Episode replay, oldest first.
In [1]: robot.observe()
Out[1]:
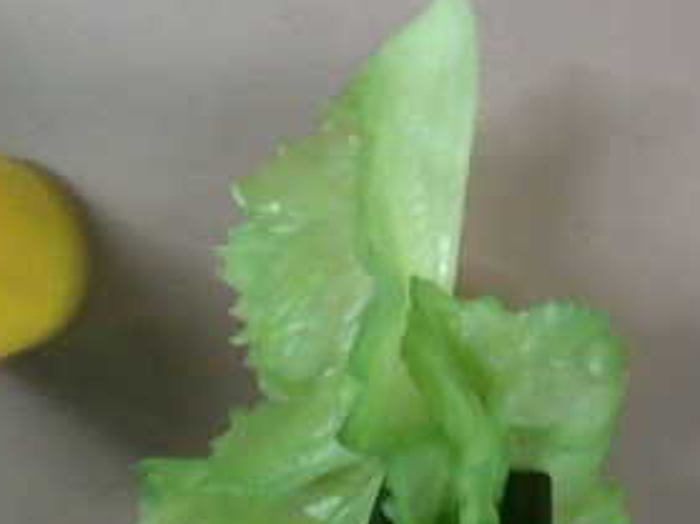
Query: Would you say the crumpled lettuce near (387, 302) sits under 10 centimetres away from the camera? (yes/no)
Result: No
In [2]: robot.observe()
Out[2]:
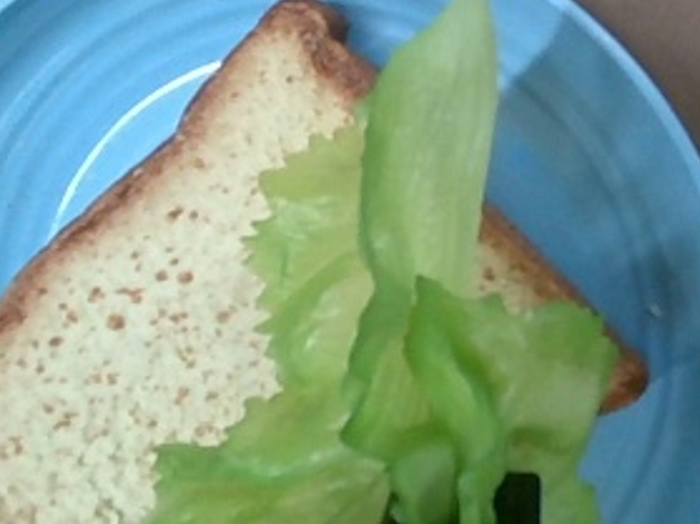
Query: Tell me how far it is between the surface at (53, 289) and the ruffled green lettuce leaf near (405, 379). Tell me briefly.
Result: Roughly 11.3 centimetres.
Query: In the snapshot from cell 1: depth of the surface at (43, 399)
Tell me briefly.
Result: Somewhere near 24.1 centimetres.
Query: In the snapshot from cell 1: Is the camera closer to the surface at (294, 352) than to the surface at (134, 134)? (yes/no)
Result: Yes
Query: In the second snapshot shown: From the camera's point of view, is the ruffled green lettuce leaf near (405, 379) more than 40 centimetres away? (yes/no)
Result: No
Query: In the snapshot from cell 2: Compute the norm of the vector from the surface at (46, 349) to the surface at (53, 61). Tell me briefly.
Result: Roughly 6.4 centimetres.
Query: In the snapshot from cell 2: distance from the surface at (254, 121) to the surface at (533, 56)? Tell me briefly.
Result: Roughly 6.2 centimetres in a straight line.
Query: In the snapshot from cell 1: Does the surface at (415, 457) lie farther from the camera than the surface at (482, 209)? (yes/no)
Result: No
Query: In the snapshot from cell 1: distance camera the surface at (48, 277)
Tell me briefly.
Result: Around 22.7 centimetres.
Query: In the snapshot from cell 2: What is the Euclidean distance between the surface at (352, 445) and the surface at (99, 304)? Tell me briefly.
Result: 9.9 centimetres
